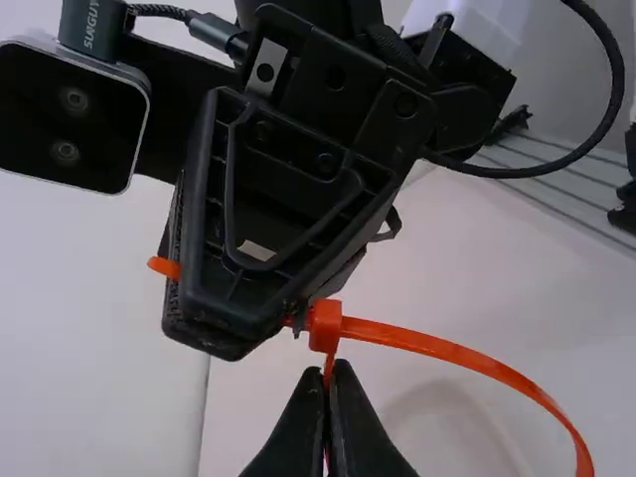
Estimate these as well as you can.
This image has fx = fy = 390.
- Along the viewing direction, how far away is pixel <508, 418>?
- 40.6 centimeters
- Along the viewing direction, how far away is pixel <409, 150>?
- 12.7 centimeters
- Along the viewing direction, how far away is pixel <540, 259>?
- 54.4 centimeters
